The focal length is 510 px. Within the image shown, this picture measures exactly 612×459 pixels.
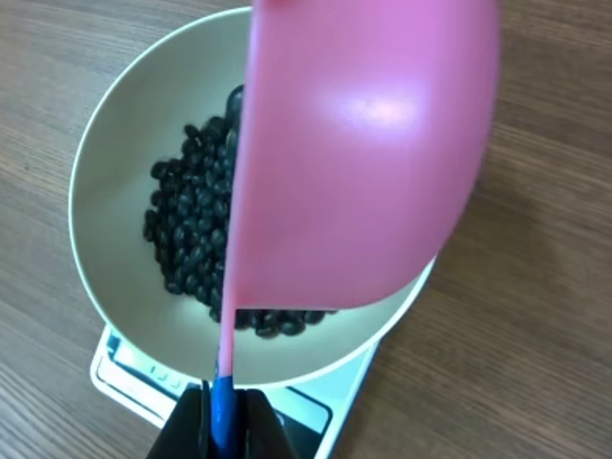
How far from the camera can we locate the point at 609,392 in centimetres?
27.6

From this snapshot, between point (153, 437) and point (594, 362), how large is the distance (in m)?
0.25

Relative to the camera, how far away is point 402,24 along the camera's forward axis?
85mm

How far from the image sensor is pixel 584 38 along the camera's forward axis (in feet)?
1.00

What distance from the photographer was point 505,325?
28.7 cm

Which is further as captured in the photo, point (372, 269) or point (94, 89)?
point (94, 89)

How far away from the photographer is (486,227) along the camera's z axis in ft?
0.97

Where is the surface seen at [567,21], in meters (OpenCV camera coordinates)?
(0.144, -0.117, 0.307)

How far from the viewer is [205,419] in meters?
0.08

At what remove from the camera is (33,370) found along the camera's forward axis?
1.077ft

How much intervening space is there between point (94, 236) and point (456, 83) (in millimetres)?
194

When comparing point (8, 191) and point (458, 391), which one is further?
point (8, 191)

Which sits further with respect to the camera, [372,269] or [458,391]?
[458,391]

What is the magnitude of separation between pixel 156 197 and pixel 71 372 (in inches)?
5.83

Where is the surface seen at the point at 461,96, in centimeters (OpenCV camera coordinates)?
(2.6, -2.3, 9.1)

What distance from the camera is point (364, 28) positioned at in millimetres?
83

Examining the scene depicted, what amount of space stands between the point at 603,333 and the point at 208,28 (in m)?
0.25
